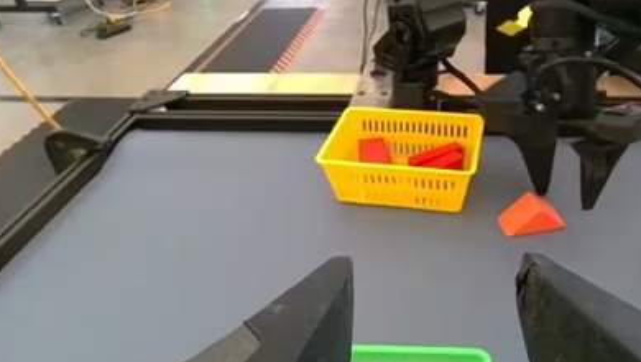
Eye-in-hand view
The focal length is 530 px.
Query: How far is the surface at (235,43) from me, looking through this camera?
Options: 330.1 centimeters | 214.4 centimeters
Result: 330.1 centimeters
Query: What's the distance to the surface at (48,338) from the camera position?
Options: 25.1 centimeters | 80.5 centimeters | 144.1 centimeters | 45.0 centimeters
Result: 45.0 centimeters
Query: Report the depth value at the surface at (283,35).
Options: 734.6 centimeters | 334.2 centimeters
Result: 334.2 centimeters
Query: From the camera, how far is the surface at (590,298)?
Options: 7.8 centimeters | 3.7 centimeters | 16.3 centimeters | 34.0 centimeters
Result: 7.8 centimeters
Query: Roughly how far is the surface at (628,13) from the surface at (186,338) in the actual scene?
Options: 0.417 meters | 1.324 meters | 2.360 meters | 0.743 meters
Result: 0.417 meters
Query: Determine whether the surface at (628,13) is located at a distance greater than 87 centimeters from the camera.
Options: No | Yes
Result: No
